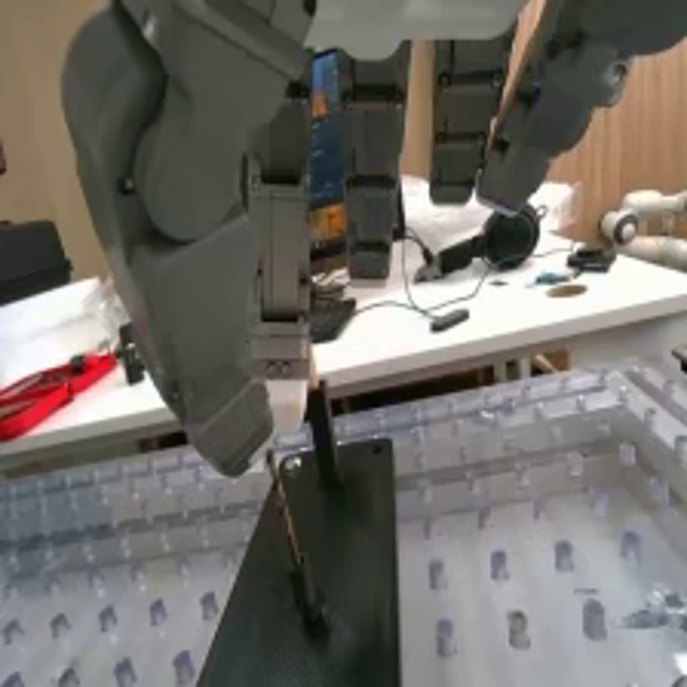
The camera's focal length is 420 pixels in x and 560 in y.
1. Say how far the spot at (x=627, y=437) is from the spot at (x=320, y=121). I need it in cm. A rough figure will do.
That's roughly 81 cm.
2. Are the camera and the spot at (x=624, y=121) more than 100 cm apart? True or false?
True
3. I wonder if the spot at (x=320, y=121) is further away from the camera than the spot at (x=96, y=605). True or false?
True
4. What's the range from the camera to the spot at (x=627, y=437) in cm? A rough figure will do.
Roughly 22 cm.
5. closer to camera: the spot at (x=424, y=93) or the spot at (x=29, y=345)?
The spot at (x=29, y=345) is in front.
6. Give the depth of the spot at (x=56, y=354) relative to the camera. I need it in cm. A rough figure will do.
108 cm from the camera.
